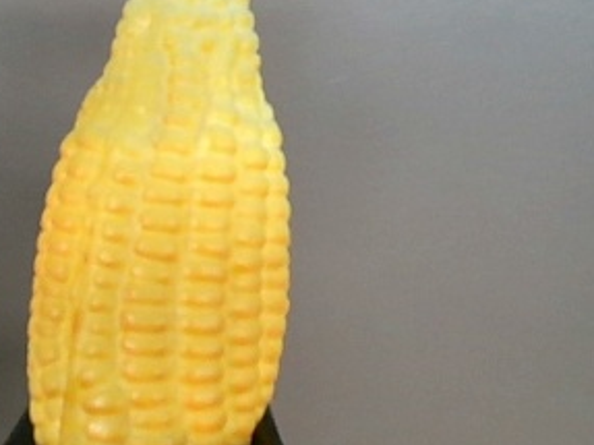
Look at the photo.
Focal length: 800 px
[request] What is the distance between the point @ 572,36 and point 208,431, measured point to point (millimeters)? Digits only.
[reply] 335
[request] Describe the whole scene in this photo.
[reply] A yellow ear of corn with rows of raised kernels is seen up close on the left side of the photo, running out of view at the top and bottom. Behind it is a plain grey surface, and small dark shapes show at the bottom edge on either side of the corn.
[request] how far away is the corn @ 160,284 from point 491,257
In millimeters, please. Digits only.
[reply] 336
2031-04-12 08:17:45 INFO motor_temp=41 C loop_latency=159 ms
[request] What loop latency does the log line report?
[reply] 159 ms
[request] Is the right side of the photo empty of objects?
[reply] Yes, it is.
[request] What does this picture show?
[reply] It shows a close view of a yellow corn cob, possibly a toy, against a plain grey background.
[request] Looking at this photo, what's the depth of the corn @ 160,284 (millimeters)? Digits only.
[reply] 118
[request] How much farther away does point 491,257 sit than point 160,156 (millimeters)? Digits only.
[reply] 313
